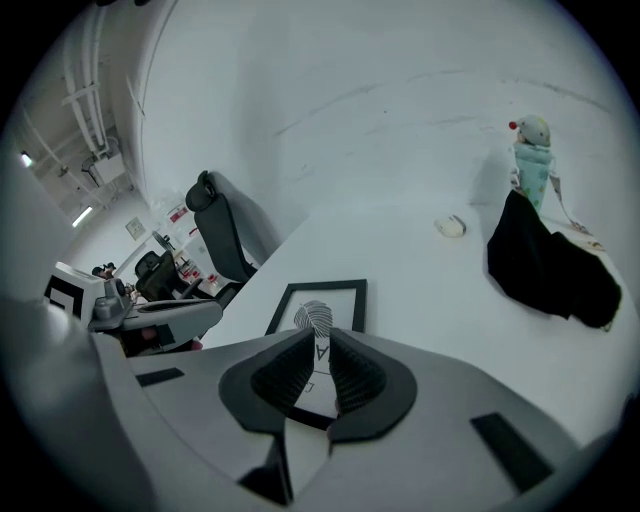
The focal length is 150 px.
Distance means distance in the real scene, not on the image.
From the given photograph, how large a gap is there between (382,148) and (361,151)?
56mm

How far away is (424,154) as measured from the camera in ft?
0.913

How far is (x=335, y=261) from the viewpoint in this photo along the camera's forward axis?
321mm

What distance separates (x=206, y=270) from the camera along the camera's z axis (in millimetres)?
1269

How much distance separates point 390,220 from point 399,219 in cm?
2.3

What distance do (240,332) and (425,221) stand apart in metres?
0.469

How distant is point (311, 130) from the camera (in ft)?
1.165

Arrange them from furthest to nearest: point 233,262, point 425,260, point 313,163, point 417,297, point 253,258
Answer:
point 253,258 → point 233,262 → point 313,163 → point 425,260 → point 417,297

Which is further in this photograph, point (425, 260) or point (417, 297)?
point (425, 260)

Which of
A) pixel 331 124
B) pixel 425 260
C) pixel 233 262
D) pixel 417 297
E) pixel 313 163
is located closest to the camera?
pixel 417 297

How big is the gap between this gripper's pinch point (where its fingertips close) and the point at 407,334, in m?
0.138

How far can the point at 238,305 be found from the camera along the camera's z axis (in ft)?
1.057

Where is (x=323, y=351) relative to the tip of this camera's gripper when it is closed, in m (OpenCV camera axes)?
(0.010, 0.071, 0.069)

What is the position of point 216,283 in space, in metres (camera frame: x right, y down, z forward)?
(-0.943, 0.256, 1.192)

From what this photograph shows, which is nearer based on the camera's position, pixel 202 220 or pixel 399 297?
pixel 399 297

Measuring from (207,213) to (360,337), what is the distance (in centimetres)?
102.9

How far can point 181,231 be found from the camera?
3.613 ft

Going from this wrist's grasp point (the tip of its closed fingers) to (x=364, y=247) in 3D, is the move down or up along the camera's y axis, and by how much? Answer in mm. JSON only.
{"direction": "up", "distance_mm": 70}

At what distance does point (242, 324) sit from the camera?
27.4 centimetres

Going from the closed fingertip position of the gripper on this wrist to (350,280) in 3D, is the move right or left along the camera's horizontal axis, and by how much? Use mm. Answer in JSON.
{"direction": "right", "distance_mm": 57}

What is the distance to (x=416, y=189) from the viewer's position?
1.130ft

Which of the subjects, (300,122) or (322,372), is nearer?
(322,372)

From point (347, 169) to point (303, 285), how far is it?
1.128 ft

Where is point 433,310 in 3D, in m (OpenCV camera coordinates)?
(0.153, 0.075, 0.170)

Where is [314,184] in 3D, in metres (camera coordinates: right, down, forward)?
(-0.021, -0.238, 0.479)

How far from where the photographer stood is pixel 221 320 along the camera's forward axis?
302 mm

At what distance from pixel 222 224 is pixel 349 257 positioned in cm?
72.2
